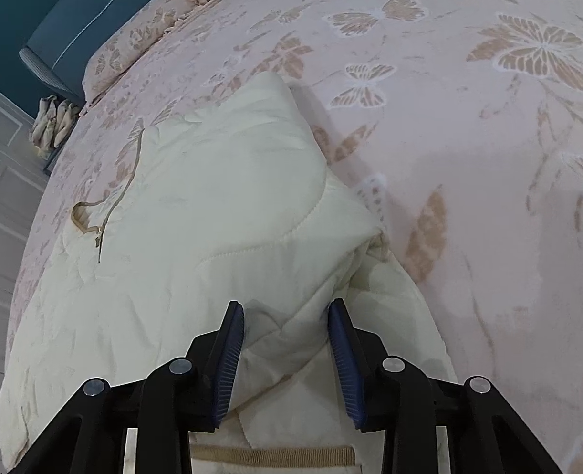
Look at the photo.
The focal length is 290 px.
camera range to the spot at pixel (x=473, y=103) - 161 mm
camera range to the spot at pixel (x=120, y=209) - 284 mm
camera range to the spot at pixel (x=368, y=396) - 68 mm
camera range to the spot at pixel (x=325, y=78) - 246 mm
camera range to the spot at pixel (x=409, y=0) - 259 mm
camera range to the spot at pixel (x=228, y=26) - 503 mm
